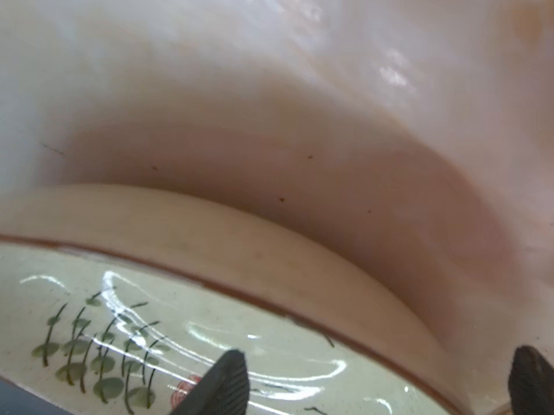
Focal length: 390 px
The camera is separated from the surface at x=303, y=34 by 70 mm.
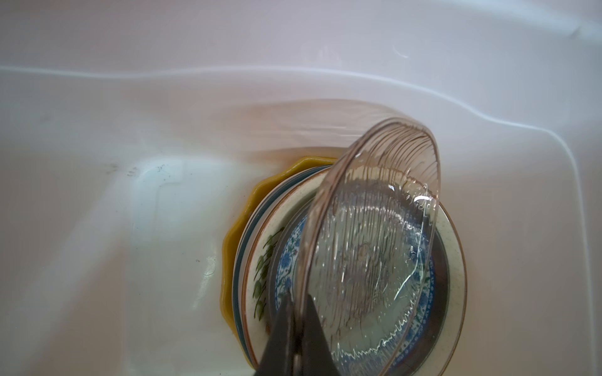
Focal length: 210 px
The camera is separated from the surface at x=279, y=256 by 154 mm.
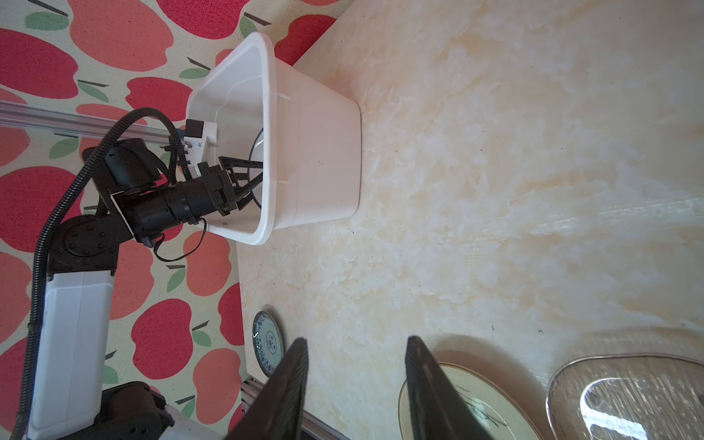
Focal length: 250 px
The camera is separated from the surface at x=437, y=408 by 62 mm.
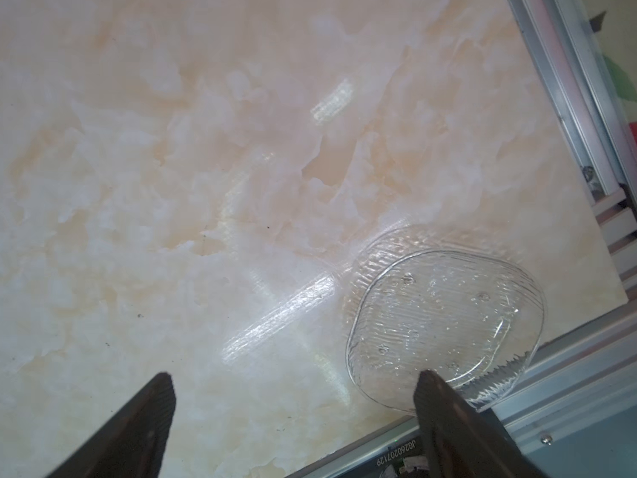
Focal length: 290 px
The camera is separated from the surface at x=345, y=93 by 187 mm.
